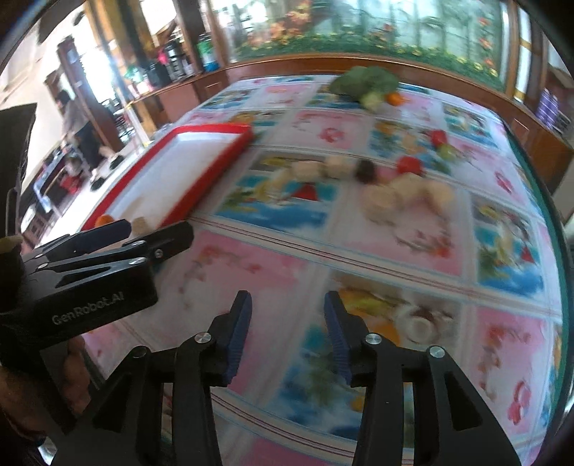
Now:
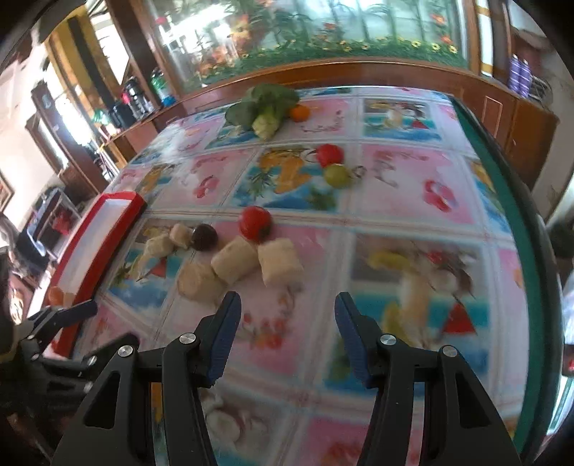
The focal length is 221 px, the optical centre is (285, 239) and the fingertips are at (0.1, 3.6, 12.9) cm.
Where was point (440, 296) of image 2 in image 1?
[516, 238]
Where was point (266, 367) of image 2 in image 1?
[443, 271]
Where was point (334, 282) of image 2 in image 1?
[466, 218]
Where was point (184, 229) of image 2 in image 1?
[344, 160]
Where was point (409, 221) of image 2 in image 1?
[493, 193]
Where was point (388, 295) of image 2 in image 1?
[494, 231]
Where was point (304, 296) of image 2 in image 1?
[452, 224]
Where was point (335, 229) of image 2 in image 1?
[458, 187]
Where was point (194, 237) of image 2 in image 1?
[356, 168]
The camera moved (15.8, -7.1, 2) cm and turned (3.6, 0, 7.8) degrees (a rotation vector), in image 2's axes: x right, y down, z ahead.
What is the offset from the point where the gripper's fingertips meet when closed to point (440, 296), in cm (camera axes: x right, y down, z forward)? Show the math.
In image 1: (516, 238)
Lens distortion: too large to triangulate
Depth ≈ 13.1 cm
Right of the camera ≈ 11.5 cm
Down from the camera ≈ 4.3 cm
Offset = (right, down, depth) − fingertips = (11.5, 4.3, 13.1) − (0.1, 3.6, 12.9) = (11.4, 0.7, 0.2) cm
Between the fingers? no
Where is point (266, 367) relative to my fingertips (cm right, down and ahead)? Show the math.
In image 1: (443, 271)
Lens distortion: too large to triangulate
Depth ≈ 13.6 cm
Right of the camera ≈ -1.3 cm
Down from the camera ≈ 9.0 cm
Offset = (right, down, depth) − fingertips = (-1.3, 9.0, 13.6) − (0.1, 3.6, 12.9) = (-1.4, 5.4, 0.7) cm
Between the fingers? no
